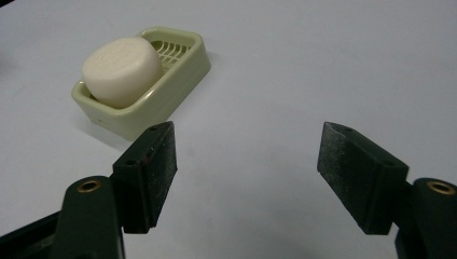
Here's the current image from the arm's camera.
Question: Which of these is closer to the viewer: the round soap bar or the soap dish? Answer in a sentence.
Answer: Looking at the round soap bar and the soap dish, what sits nearer the lens is the round soap bar.

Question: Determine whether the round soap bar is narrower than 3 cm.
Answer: nope

